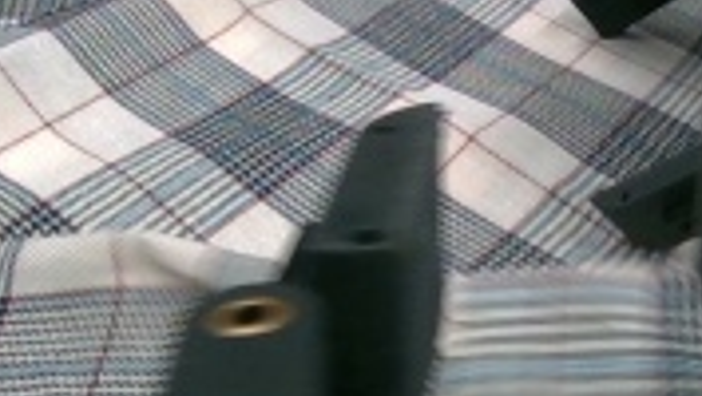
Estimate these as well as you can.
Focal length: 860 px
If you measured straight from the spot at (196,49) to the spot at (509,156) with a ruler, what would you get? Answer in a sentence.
A string stretched from the spot at (196,49) to the spot at (509,156) would measure 10.6 centimetres.

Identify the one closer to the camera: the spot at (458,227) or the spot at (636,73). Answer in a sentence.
Out of the spot at (458,227) and the spot at (636,73), closest to the camera is the spot at (458,227).

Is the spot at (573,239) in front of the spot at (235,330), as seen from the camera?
No.

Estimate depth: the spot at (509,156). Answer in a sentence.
The depth of the spot at (509,156) is 25.2 centimetres.

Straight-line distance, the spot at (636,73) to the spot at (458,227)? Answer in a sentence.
A straight line from the spot at (636,73) to the spot at (458,227) would be 9.4 centimetres long.

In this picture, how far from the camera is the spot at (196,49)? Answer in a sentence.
The distance from the camera to the spot at (196,49) comes out to 28.3 centimetres.

